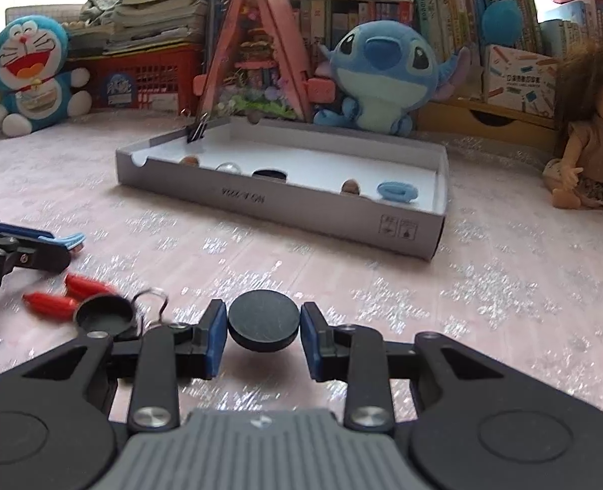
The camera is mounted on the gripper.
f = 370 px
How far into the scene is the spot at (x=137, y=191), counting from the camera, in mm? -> 328 millimeters
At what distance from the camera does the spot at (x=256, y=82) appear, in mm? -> 502 millimeters
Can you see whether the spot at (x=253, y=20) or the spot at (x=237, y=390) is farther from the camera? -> the spot at (x=253, y=20)
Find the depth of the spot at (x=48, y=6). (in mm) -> 572 millimeters
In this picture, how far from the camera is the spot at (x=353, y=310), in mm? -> 210 millimeters
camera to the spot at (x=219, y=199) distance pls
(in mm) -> 300 millimeters
